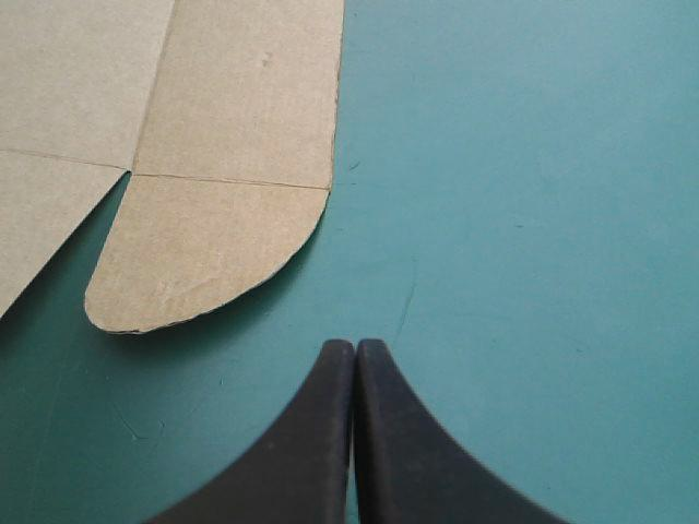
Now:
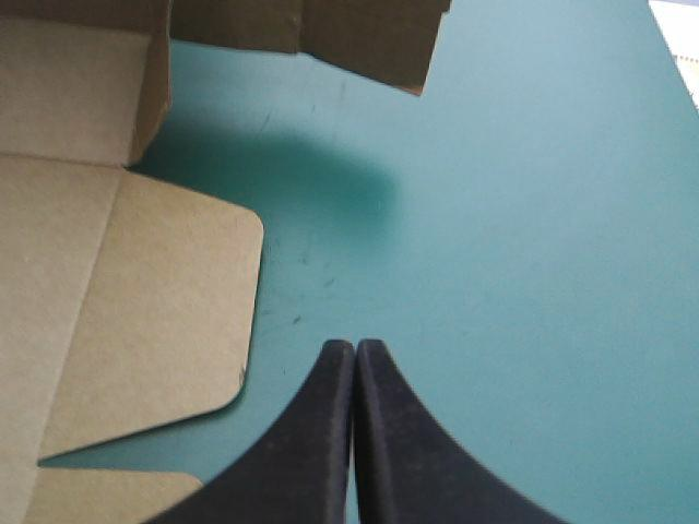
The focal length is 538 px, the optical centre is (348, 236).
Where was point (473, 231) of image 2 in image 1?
[530, 109]
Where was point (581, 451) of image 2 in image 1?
[664, 372]
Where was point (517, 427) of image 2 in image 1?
[584, 343]
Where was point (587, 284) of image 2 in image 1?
[672, 172]
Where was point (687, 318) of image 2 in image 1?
out of view
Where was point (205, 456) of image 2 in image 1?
[198, 372]
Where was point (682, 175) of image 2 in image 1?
out of view
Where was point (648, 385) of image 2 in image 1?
out of view
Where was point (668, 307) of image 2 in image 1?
out of view
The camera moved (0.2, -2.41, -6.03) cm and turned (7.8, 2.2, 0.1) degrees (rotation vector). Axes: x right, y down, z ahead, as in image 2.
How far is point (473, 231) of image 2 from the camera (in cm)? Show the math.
Same point in image 1: (530, 109)
Lens distortion: small
Without the rotation = (530, 109) rotated by (-7.8, -2.2, -0.1) degrees = (503, 185)
Parallax in y = 185 − 231 = -46 px
Pixels from centre = 185 − 236 = -51 px
Depth = (focal length × move down − pixels from centre × move ahead) / parallax = (538 × (-2.41) − (-51) × (-6.03)) / (-46) = (-1296.58 − 307.53) / (-46) = -1604.11 / (-46) = 34.9 cm
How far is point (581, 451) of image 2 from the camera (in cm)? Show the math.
Same point in image 1: (664, 372)
Lens distortion: small
Without the rotation = (664, 372) rotated by (-7.8, -2.2, -0.1) degrees = (650, 449)
Parallax in x = 650 − 581 = 69 px
Pixels from centre = 650 − 348 = 302 px
Depth = (focal length × move right − pixels from centre × move ahead) / parallax = (538 × 0.2 − 302 × (-6.03)) / 69 = (107.6 − (-1821.06)) / 69 = 1928.66 / 69 = 28.0 cm
